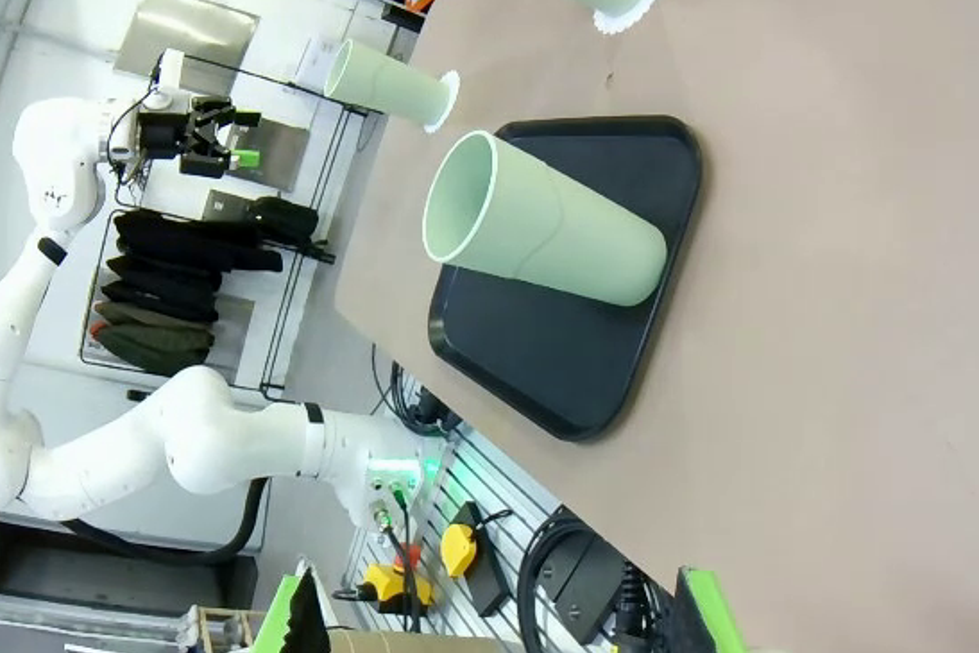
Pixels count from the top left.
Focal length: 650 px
What's the biggest dimension of the tray cup at [541, 226]? Reply in plain English.
Around 16.4 cm long.
With the gripper opened to 20 cm, will the tray cup at [541, 226] fit between the fingers?
yes
